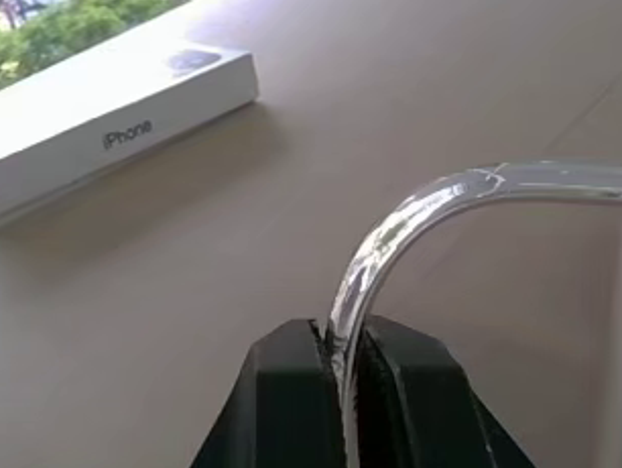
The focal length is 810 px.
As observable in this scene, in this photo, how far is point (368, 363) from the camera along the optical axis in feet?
0.284

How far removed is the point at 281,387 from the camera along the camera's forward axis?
7.5 centimetres

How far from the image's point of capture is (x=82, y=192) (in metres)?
0.389

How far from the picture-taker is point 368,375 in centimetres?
8.6

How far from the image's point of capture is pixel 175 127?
0.421 meters

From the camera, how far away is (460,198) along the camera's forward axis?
0.337 ft

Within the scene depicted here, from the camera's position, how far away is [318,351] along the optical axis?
0.083 meters

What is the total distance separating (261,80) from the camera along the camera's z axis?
1.575ft

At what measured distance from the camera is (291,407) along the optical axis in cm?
7.3
